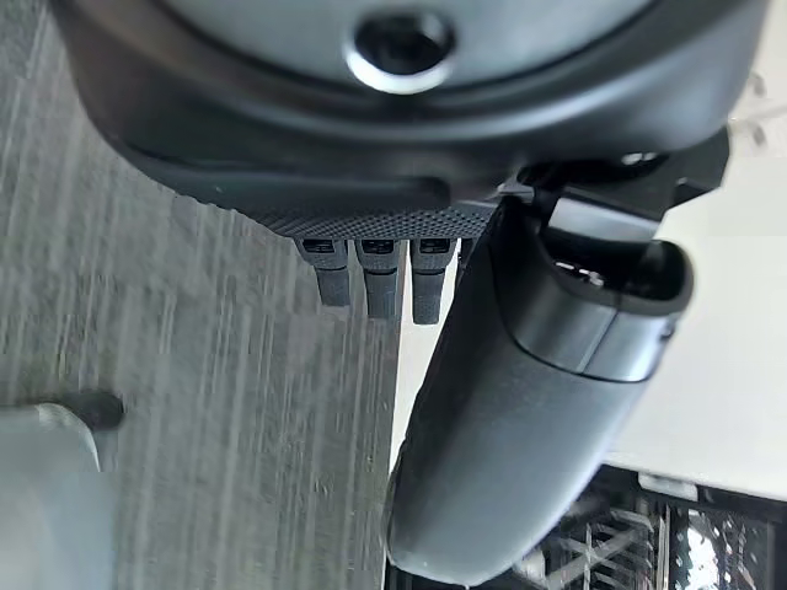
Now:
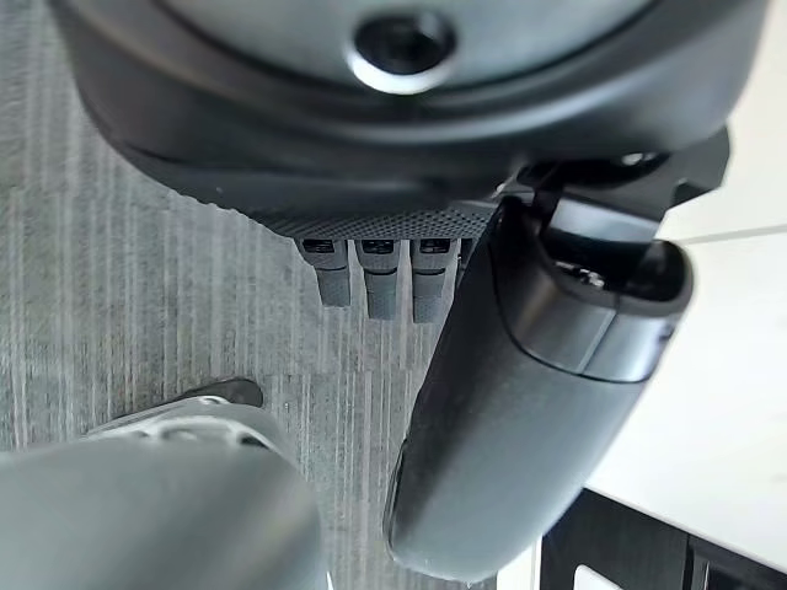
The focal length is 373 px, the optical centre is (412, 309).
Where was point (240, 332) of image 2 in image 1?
[63, 196]
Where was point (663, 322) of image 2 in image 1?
on the gripper
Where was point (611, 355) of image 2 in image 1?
on the gripper
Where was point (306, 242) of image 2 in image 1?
on the gripper
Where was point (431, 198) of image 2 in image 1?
on the gripper
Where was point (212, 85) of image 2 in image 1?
on the gripper
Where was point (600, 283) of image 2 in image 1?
on the gripper
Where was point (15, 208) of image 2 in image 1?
out of view
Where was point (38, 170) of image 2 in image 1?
out of view
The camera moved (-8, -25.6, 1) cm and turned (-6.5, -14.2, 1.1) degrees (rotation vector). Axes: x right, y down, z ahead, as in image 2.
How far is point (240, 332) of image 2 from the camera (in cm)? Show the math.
Match in image 1: (63, 196)
Lens distortion: small
Without the rotation = (63, 196) rotated by (6.5, 14.2, -1.1) degrees = (196, 177)
Disparity in y = 177 - 332 = -155 px
Pixels from centre = 177 - 309 = -132 px
Depth = (focal length × move down - pixels from centre × move ahead) / disparity = (373 × (-25.6) - (-132) × 1) / (-155) = (-9548.8 - (-132)) / (-155) = -9416.8 / (-155) = 60.8 cm
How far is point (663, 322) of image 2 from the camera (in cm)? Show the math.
Match in image 1: it moves with the camera, so can't triangulate
Estimated depth ≈ 5.7 cm
